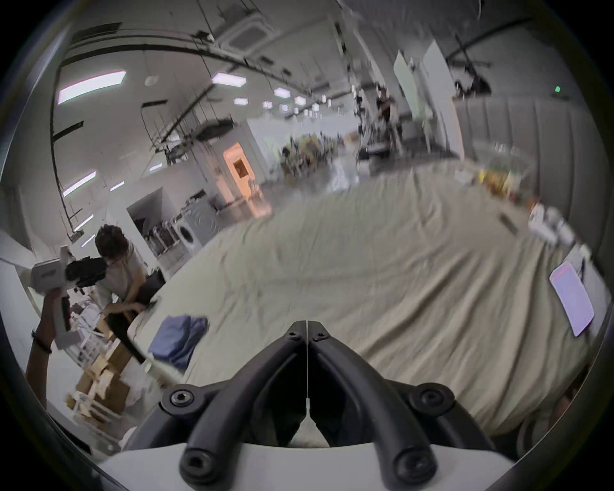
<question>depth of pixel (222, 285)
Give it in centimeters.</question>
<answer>64.6</answer>
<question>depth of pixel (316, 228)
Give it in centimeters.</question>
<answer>73.2</answer>
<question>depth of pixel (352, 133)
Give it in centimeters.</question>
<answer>577.3</answer>
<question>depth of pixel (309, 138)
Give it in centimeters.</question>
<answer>605.3</answer>
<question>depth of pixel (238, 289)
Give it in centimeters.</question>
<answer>57.6</answer>
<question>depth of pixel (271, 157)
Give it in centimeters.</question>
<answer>660.7</answer>
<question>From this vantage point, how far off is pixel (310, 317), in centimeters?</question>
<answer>37.4</answer>
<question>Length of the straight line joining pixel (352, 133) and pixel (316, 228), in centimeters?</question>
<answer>670.4</answer>
